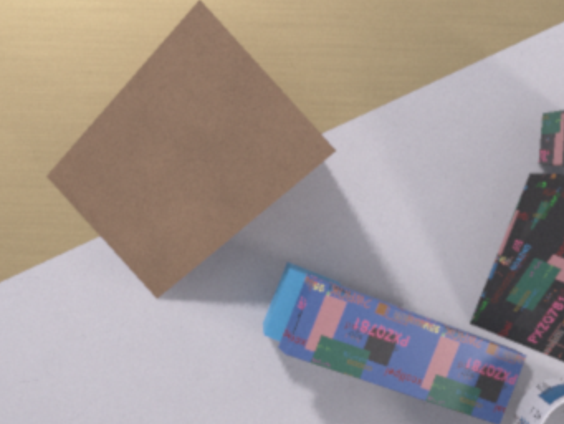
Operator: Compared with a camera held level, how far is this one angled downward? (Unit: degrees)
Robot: 86
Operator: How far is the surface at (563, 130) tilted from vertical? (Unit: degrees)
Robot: 0
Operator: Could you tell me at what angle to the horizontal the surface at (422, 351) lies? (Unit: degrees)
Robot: 18
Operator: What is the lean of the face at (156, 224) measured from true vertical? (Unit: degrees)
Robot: 51
